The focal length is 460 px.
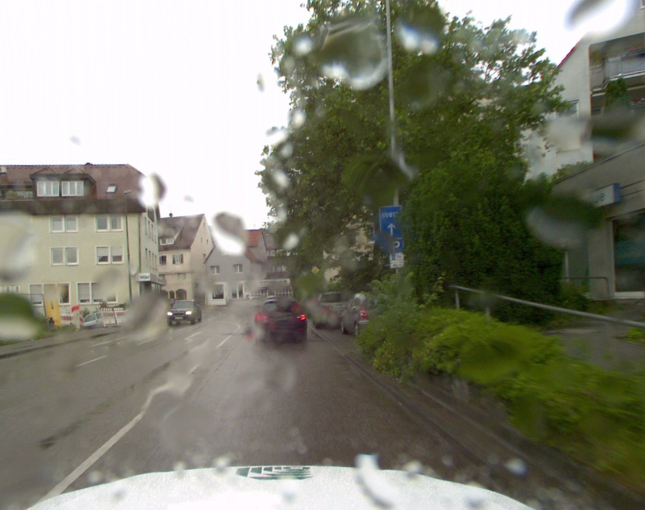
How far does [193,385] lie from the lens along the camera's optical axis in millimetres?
7624

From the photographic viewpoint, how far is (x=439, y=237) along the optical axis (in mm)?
9760

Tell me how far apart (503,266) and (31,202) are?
38.2 meters

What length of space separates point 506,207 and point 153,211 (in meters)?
41.3

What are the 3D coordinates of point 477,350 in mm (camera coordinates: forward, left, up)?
(5360, -1702, -1083)

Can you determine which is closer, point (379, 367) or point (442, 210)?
point (379, 367)

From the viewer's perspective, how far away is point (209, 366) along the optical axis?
385 inches

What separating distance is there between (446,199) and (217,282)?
62973 mm

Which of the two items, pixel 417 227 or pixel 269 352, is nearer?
pixel 417 227

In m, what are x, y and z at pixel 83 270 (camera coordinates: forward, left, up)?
(36.16, 20.26, -1.30)

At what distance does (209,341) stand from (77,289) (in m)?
26.6

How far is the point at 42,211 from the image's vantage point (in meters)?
35.6

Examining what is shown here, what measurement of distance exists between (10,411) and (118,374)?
2997 millimetres

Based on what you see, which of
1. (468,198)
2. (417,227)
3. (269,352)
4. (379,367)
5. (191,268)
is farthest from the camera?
(191,268)

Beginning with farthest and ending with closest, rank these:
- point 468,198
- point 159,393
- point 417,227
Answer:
point 417,227 > point 468,198 > point 159,393

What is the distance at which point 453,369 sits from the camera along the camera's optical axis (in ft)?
19.1

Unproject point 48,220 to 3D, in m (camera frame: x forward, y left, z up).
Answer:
(35.65, 22.93, 2.86)

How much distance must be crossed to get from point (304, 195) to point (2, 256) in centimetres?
3056

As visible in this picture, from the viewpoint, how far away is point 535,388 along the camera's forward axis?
12.7 ft

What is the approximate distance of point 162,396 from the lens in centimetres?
667

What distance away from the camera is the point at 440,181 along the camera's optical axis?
10259mm

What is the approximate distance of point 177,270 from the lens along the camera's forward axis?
71170 mm

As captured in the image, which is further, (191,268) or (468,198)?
(191,268)
